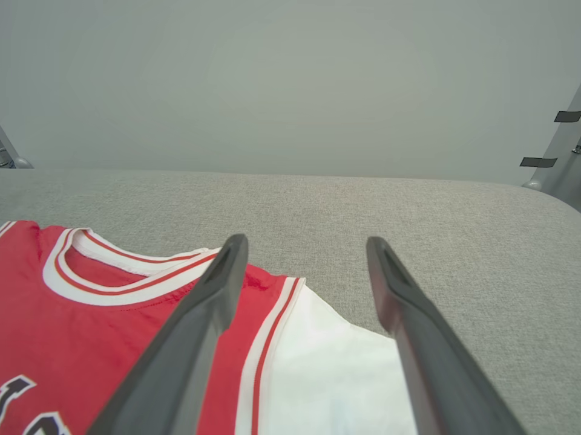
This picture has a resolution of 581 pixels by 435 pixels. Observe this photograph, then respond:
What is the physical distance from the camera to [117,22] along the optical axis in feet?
1.63

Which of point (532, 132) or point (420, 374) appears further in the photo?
point (532, 132)

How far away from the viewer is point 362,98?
0.52 meters

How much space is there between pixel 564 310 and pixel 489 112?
1.344 feet

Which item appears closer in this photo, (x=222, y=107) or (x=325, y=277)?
(x=325, y=277)

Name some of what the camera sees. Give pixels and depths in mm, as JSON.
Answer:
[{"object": "white sleeve", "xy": [326, 375], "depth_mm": 182}, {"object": "garment", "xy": [30, 313], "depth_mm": 212}, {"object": "pale wall", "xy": [273, 78], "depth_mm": 523}]

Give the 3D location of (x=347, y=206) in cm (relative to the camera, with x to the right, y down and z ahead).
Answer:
(6.3, -1.2, 32.9)

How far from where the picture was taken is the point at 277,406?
169mm

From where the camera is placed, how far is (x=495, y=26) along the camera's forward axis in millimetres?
426

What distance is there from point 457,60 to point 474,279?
393 mm

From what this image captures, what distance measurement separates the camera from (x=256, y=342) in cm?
19.7

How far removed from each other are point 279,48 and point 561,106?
48.9 cm

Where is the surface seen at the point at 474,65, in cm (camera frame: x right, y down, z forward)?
(29.7, -24.6, 46.4)

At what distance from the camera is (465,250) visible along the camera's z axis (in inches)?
10.62

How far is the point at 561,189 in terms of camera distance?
3.519 ft

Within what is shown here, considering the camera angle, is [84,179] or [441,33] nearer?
[84,179]

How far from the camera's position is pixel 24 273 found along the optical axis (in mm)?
241

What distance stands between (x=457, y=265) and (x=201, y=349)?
248 millimetres
